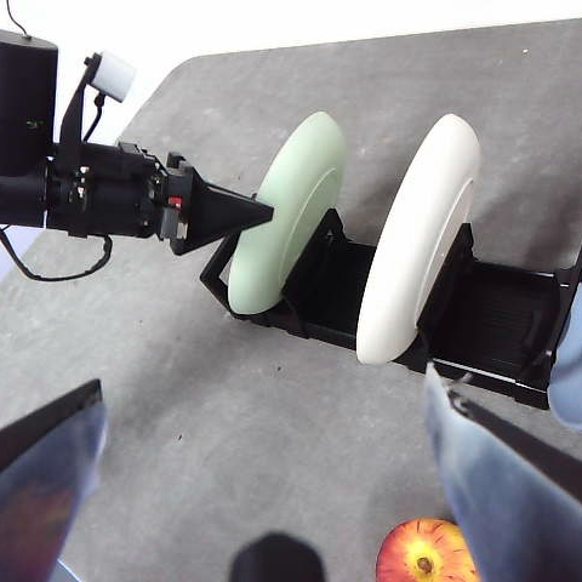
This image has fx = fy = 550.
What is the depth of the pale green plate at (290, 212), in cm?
47.0
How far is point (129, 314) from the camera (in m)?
0.695
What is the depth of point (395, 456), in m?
0.446
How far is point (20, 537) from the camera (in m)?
0.094
